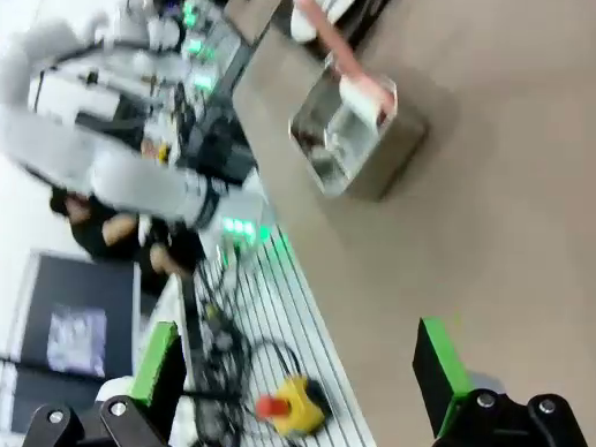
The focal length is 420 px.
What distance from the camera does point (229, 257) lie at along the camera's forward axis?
0.944m

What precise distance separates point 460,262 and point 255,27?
186.6 cm

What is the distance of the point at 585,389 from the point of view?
0.670 feet

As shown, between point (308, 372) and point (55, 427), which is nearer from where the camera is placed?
point (55, 427)

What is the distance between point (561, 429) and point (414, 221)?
1.027ft

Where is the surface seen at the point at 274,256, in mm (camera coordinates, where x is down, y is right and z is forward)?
(69, -49, 881)

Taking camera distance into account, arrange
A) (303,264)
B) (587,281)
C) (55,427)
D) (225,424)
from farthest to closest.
(225,424), (303,264), (587,281), (55,427)

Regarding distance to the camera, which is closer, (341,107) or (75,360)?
(341,107)

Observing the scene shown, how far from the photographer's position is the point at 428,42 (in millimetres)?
434

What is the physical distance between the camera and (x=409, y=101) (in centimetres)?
43.4

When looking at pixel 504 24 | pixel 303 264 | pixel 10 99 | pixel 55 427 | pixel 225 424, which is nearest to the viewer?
pixel 55 427

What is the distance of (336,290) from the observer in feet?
1.462

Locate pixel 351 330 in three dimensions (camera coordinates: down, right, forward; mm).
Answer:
(107, 53, 406)

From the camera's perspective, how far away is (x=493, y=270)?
294mm

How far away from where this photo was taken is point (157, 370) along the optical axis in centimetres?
11.0

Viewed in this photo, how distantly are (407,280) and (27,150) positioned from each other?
0.744m

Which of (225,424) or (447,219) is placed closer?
(447,219)

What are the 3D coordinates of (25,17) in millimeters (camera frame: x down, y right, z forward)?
(-2332, -3114, 3627)

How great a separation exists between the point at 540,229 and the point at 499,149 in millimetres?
84

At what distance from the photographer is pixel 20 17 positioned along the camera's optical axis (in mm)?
3599

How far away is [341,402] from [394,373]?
0.282 meters

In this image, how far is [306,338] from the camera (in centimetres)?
70.7

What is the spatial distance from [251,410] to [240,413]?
4.5 cm
